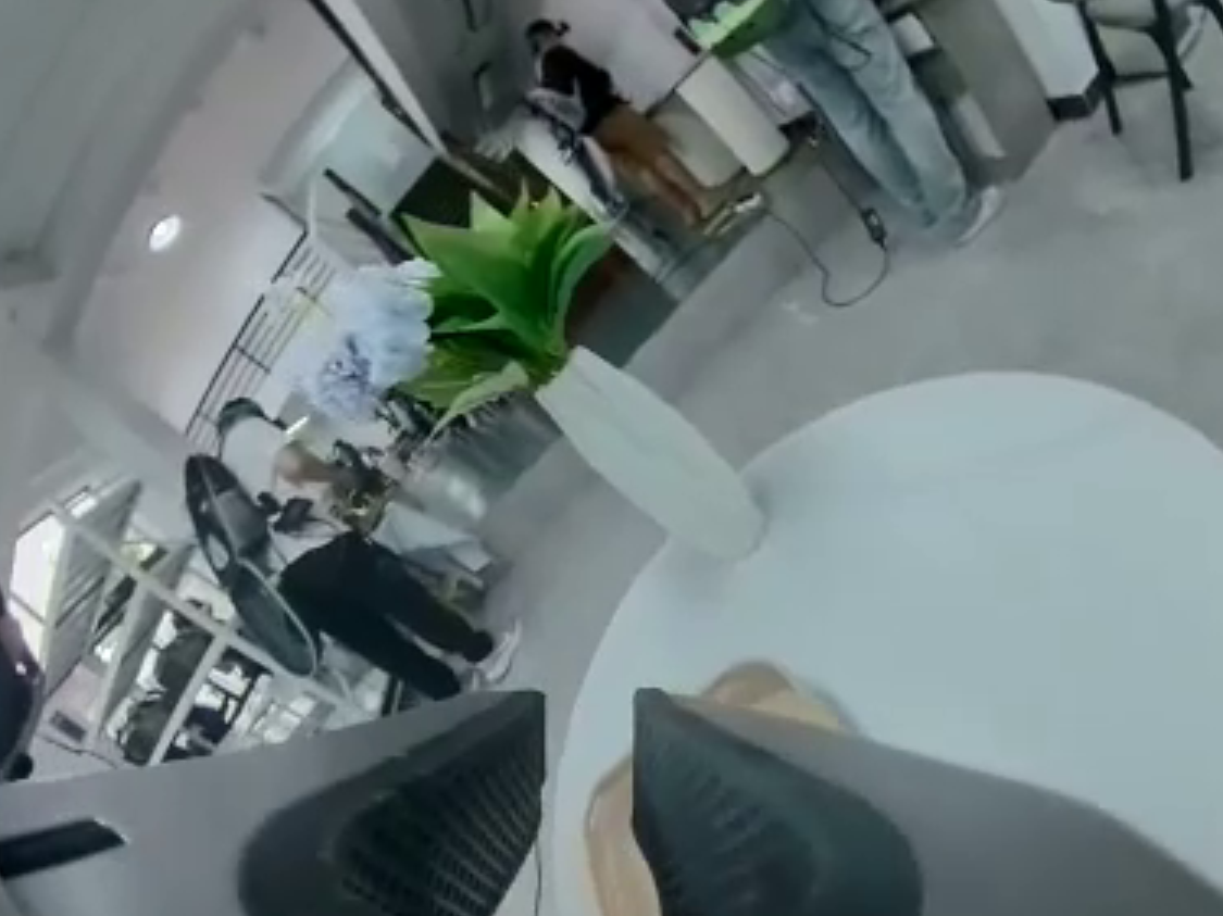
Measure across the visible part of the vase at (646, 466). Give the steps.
Physical size ≈ 7.0 cm
Opposite edges: (621, 492), (690, 423)
Apparent size = √((690 - 621)² + (492 - 423)²) = 98 px
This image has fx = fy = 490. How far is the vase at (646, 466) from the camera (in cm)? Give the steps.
Depth = focal length × physical size / apparent size = 490 × 7.0 / 98 = 35.0 cm
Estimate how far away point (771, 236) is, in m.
2.165
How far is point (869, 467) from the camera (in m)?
0.349
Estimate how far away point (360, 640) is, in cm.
181.4
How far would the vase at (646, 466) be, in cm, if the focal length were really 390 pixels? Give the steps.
Depth = focal length × physical size / apparent size = 390 × 7.0 / 98 = 27.9 cm
